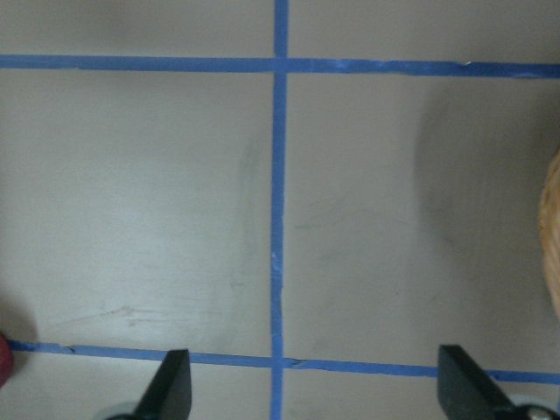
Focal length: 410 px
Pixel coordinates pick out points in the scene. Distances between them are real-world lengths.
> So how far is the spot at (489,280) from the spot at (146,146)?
28.1 cm
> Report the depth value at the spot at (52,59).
29.7 cm
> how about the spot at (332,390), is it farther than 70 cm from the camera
no
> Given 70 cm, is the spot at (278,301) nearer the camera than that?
yes
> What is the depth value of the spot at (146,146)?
30.7 cm
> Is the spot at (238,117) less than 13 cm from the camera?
no
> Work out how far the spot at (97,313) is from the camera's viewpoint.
34.2 cm
